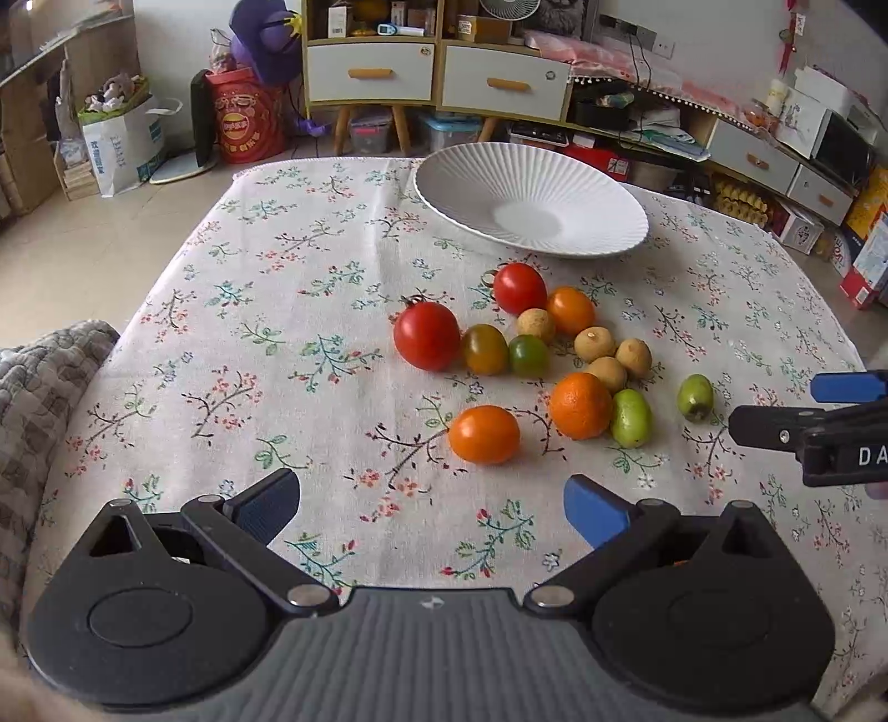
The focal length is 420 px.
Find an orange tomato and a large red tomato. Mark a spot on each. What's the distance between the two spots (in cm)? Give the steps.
Orange tomato: at (484, 435), depth ≈ 19.5 cm
Large red tomato: at (426, 335), depth ≈ 22.6 cm
Gap in the image plane ≈ 5.8 cm
Depth gap = 22.6 - 19.5 = 3.1 cm
Total distance = sqrt(gap in the image plane^2 + depth gap^2) = sqrt(5.8^2 + 3.1^2) = 6.6 cm
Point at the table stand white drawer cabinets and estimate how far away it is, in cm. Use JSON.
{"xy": [439, 75], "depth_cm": 91.3}
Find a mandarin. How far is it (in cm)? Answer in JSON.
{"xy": [580, 406], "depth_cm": 20.3}
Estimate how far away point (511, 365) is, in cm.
23.6
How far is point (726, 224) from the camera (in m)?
0.431
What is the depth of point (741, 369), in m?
0.266
